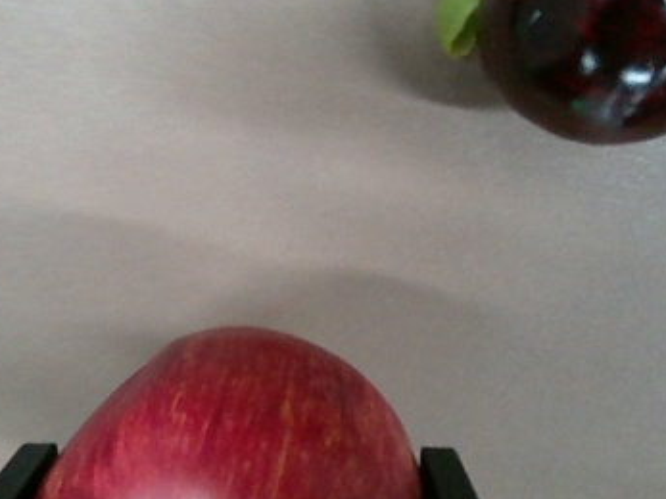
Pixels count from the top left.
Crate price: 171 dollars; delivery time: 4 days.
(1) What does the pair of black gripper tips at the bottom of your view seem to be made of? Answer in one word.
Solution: Plastic
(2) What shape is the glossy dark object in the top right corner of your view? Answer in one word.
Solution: Round
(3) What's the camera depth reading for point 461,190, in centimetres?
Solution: 20.0
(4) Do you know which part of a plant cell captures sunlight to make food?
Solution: The chloroplast
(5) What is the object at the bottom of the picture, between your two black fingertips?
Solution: A red apple
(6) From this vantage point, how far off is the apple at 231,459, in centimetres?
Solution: 11.1
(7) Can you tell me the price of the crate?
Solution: The crate costs 171 dollars.
